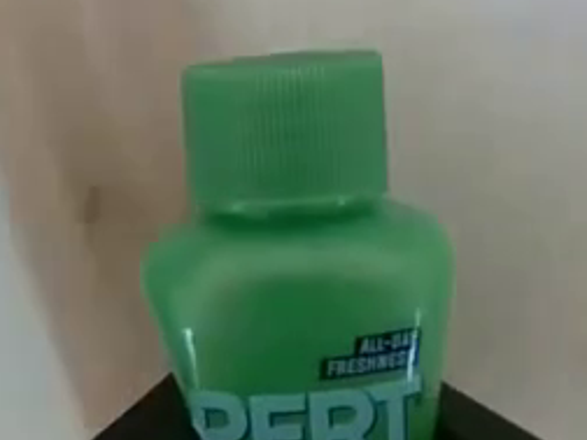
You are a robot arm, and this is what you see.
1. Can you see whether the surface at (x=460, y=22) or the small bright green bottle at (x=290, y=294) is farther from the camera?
surface at (x=460, y=22)
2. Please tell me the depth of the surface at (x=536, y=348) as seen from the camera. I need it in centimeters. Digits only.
11.3
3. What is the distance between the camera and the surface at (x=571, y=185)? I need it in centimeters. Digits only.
10.8
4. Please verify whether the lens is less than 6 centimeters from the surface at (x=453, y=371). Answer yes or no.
No
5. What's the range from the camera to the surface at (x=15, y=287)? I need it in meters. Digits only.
0.117
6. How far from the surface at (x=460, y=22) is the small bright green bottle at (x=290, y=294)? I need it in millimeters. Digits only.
49
